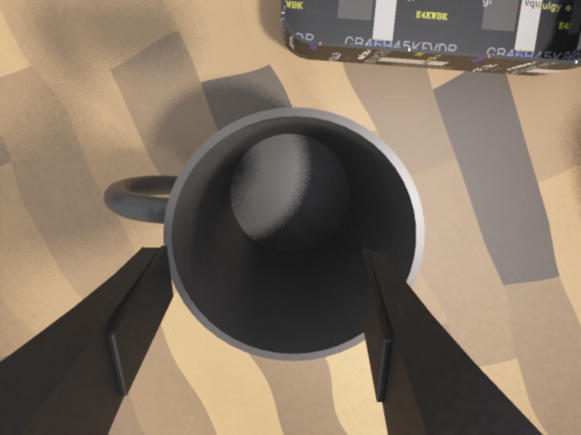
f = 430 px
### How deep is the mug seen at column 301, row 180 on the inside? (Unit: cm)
11.2

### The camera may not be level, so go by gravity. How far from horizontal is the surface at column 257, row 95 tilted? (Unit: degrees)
0

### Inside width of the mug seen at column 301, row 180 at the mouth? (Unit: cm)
8.1

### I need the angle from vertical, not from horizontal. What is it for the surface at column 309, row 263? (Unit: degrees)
5

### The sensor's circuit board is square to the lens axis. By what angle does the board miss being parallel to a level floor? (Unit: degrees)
11

